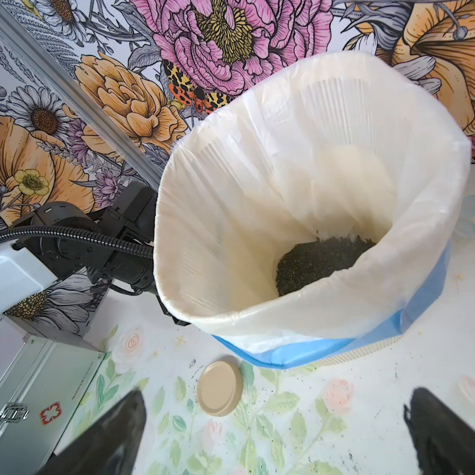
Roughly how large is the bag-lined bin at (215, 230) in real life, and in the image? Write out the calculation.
Physical span ≈ 29.4 cm
Opposite edges: (271, 367), (343, 51)
Span in pixels = sqrt((343 - 271)^2 + (367 - 51)^2) = 324 px
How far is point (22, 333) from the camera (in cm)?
49.5
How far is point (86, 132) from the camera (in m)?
0.694
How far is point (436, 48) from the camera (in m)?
0.373
